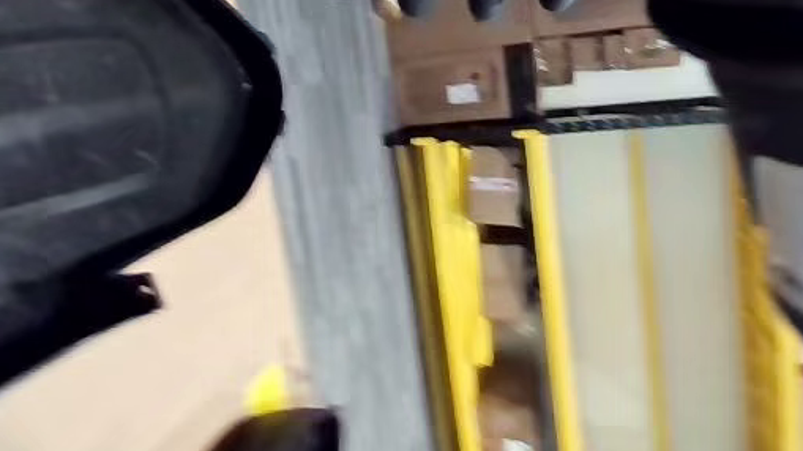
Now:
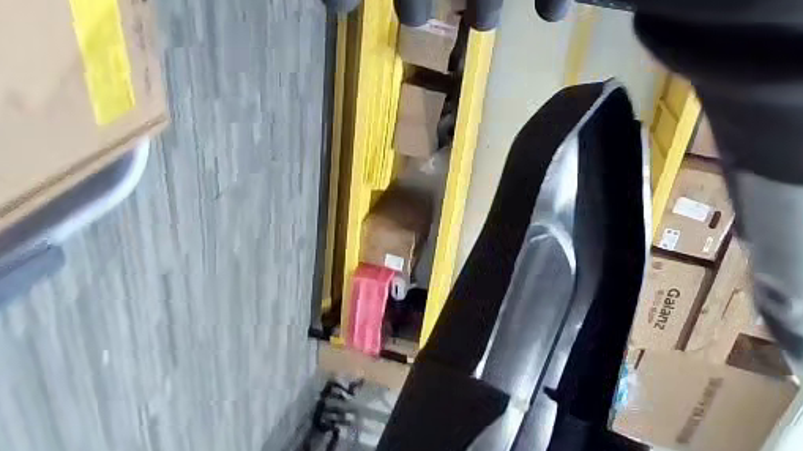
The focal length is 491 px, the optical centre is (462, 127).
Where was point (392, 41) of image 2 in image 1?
[460, 208]
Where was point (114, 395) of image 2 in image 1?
out of view
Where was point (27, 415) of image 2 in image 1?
out of view
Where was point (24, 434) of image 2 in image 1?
out of view
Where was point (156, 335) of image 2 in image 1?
out of view
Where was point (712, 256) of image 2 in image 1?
out of view
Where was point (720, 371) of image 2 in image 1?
out of view
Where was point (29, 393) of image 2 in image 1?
out of view
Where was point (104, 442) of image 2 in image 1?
out of view
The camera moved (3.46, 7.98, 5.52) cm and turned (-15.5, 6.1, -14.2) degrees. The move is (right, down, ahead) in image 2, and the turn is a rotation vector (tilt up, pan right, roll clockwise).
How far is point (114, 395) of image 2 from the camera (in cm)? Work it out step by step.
Same point in image 1: out of view, so can't triangulate
Depth by eye ≈ 95.8 cm
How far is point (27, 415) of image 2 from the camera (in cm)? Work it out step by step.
Same point in image 1: out of view, so can't triangulate
Depth by eye ≈ 76.3 cm
